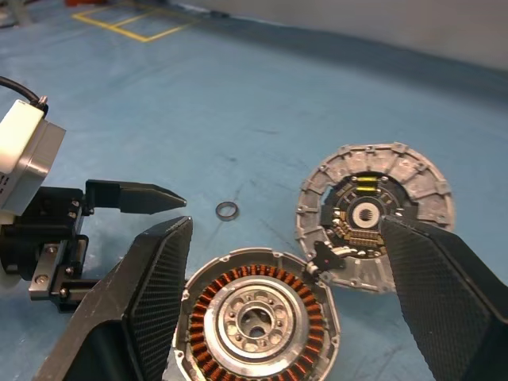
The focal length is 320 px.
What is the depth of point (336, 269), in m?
0.196
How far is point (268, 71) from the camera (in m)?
0.510
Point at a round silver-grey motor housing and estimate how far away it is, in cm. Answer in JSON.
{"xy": [363, 182], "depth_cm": 20.5}
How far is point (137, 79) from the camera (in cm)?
50.5
